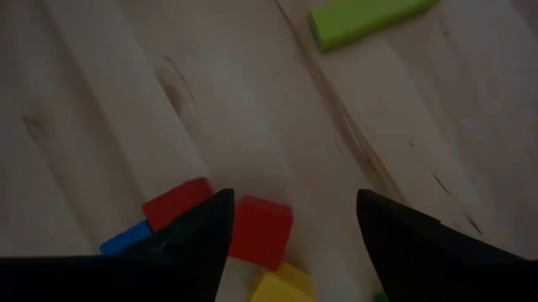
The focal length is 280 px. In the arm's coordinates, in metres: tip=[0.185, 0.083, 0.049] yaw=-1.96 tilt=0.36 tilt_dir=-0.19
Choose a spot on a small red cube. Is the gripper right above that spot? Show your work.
Small red cube: pixel (262, 232)
Spot straight below the gripper: (295, 182)
Gap right in the image ≈ -0.017 m
Gap up in the image ≈ -0.023 m
Image right, in the arm's axes = (cos(yaw), sin(yaw)) = (cos(-1.96), sin(-1.96)) = (-0.379, -0.925)
Image up, in the arm's axes = (-sin(yaw), cos(yaw)) = (0.925, -0.379)
Move = gap right × image right + gap up × image up = -0.017 × (-0.379, -0.925) + (-0.023) × (0.925, -0.379) = (-0.015, 0.024) m
Goal = tip + move = (0.185, 0.083) + (-0.015, 0.024) = (0.170, 0.107) m
Distance to move = √((-0.015)² + 0.024²) = 0.028 m
Lined up (within 0.02 m)? 0.028 ≥ 0.02, so no
